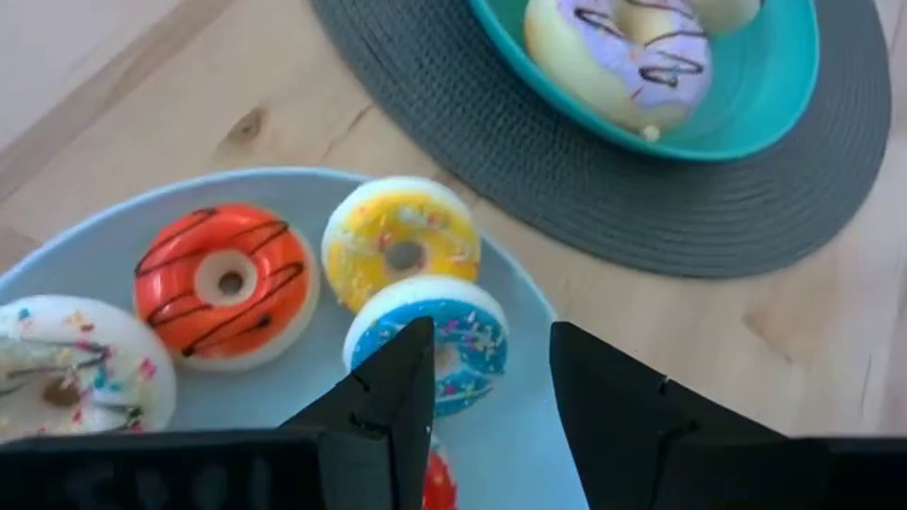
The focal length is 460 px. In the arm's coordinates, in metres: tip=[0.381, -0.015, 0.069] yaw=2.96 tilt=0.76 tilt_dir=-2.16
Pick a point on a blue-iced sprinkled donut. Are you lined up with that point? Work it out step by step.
Blue-iced sprinkled donut: at (449, 337)
Going straight down, the gripper lands at: (470, 350)
Offset right in the image ≈ -0.006 m
Offset up in the image ≈ 0.003 m
Image right, in the arm's axes = (cos(yaw), sin(yaw)) = (cos(2.96), sin(2.96)) = (-0.984, 0.181)
Image up, in the arm's axes = (-sin(yaw), cos(yaw)) = (-0.181, -0.984)
Move = offset right · image right + offset up · image up = -0.006 · (-0.984, 0.181) + 0.003 · (-0.181, -0.984) = (0.005, -0.004) m
Target = tip + move = (0.381, -0.015) + (0.005, -0.004) = (0.386, -0.019) m
Distance to move = √(0.005² + (-0.004)²) = 0.006 m
Lined up (within 0.02 m)? 0.006 < 0.02, so yes
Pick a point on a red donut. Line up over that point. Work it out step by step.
Red donut: at (437, 483)
Going straight down, the gripper lands at: (470, 350)
Offset right in the image ≈ -0.004 m
Offset up in the image ≈ -0.035 m
Image right, in the arm's axes = (cos(yaw), sin(yaw)) = (cos(2.96), sin(2.96)) = (-0.984, 0.181)
Image up, in the arm's axes = (-sin(yaw), cos(yaw)) = (-0.181, -0.984)
Move = offset right · image right + offset up · image up = -0.004 · (-0.984, 0.181) + (-0.035) · (-0.181, -0.984) = (0.010, 0.034) m
Target = tip + move = (0.381, -0.015) + (0.010, 0.034) = (0.391, 0.019) m
Distance to move = √(0.010² + 0.034²) = 0.035 m
Lined up before the move (within 0.02 m)? 0.035 ≥ 0.02, so no
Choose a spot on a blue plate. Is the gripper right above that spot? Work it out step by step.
Blue plate: at (85, 247)
Going straight down, the gripper lands at: (470, 350)
Offset right in the image ≈ -0.104 m
Offset up in the image ≈ 0.028 m
Image right, in the arm's axes = (cos(yaw), sin(yaw)) = (cos(2.96), sin(2.96)) = (-0.984, 0.181)
Image up, in the arm's axes = (-sin(yaw), cos(yaw)) = (-0.181, -0.984)
Move = offset right · image right + offset up · image up = -0.104 · (-0.984, 0.181) + 0.028 · (-0.181, -0.984) = (0.097, -0.046) m
Target = tip + move = (0.381, -0.015) + (0.097, -0.046) = (0.478, -0.061) m
Distance to move = √(0.097² + (-0.046)²) = 0.107 m
Lined up (within 0.02 m)? 0.107 ≥ 0.02, so no
